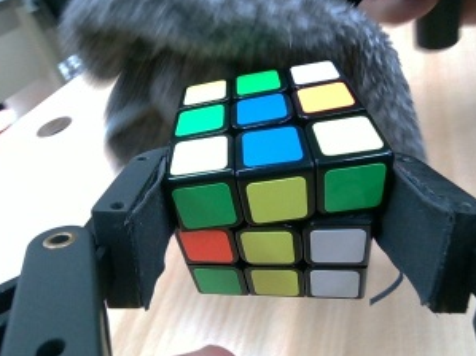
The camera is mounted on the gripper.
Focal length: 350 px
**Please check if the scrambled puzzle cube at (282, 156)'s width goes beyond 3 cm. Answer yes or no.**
Yes.

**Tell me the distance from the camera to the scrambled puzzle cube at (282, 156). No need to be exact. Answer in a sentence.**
That's 8 cm.

